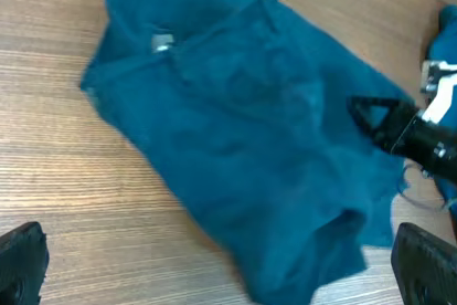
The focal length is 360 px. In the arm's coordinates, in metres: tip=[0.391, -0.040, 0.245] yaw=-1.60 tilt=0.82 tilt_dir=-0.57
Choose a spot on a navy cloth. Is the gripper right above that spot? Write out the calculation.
Navy cloth: pixel (220, 81)
Spot straight below the gripper: (79, 208)
Error right in the picture ≈ 0.130 m
Error up in the picture ≈ 0.134 m
Picture right, in the arm's axes = (cos(yaw), sin(yaw)) = (cos(-1.60), sin(-1.60)) = (-0.029, -1.000)
Picture up, in the arm's axes = (-sin(yaw), cos(yaw)) = (1.000, -0.029)
Move = error right × picture right + error up × picture up = 0.130 × (-0.029, -1.000) + 0.134 × (1.000, -0.029) = (0.130, -0.134) m
New position = tip + move = (0.391, -0.040) + (0.130, -0.134) = (0.521, -0.174) m
Length of the move = √(0.130² + (-0.134)²) = 0.187 m
Lined up (within 0.02 m)? 0.187 ≥ 0.02, so no
